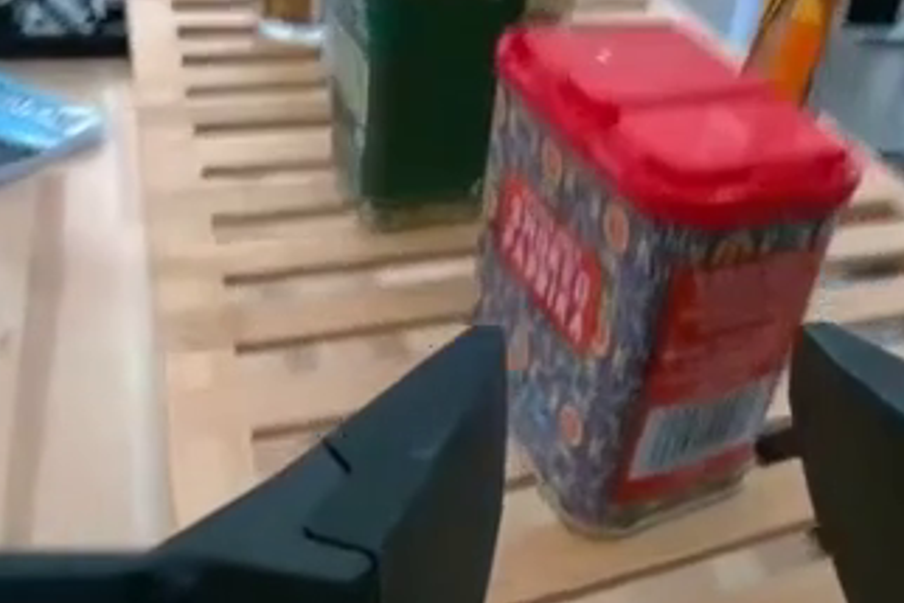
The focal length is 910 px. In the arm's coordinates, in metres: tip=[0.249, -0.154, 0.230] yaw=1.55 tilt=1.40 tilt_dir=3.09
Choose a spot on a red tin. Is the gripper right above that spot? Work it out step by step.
Red tin: at (649, 307)
Going straight down, the gripper lands: below the picture
Gap right in the picture ≈ 0.006 m
Gap up in the picture ≈ 0.037 m
Picture right, in the arm's axes = (cos(yaw), sin(yaw)) = (cos(1.55), sin(1.55)) = (0.021, 1.000)
Picture up, in the arm's axes = (-sin(yaw), cos(yaw)) = (-1.000, 0.021)
Move = gap right × picture right + gap up × picture up = 0.006 × (0.021, 1.000) + 0.037 × (-1.000, 0.021) = (-0.037, 0.007) m
Target = tip + move = (0.249, -0.154) + (-0.037, 0.007) = (0.212, -0.147) m
Length of the move = √((-0.037)² + 0.007²) = 0.038 m
Lined up (within 0.02 m)? 0.038 ≥ 0.02, so no
